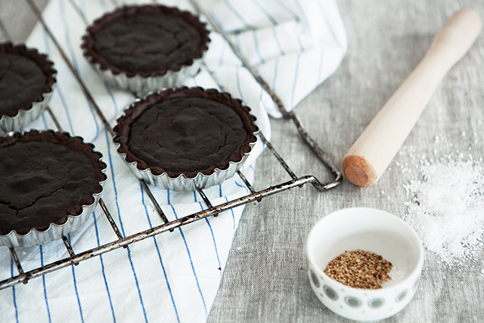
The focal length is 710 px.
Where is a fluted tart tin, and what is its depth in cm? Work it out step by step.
Pixel: (186, 137)
Edges: (115, 141), (255, 134)
Size in pixels = √((255 - 115)² + (141 - 134)²) = 140 px
Physical size ≈ 10.6 cm
Distance from the camera = focal length × physical size / size in pixels = 710 × 10.6 / 140 = 53.8 cm
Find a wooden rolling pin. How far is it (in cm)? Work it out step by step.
Pixel: (409, 101)
Edges: (352, 181), (474, 12)
Size in pixels = √((474 - 352)² + (181 - 12)²) = 208 px
Physical size ≈ 16.7 cm
Distance from the camera = focal length × physical size / size in pixels = 710 × 16.7 / 208 = 57.0 cm
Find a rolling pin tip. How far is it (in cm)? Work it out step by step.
Pixel: (358, 171)
Edges: (343, 159), (373, 183)
Size in pixels = √((373 - 343)² + (183 - 159)²) = 38 px
Physical size ≈ 2.9 cm
Distance from the camera = focal length × physical size / size in pixels = 710 × 2.9 / 38 = 54.2 cm
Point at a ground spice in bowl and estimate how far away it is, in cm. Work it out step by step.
Pixel: (359, 269)
Edges: (326, 267), (389, 271)
Size in pixels = √((389 - 326)² + (271 - 267)²) = 63 px
Physical size ≈ 4.2 cm
Distance from the camera = focal length × physical size / size in pixels = 710 × 4.2 / 63 = 47.3 cm
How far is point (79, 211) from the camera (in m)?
0.479
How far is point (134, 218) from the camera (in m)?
0.514
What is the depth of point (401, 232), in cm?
47.0
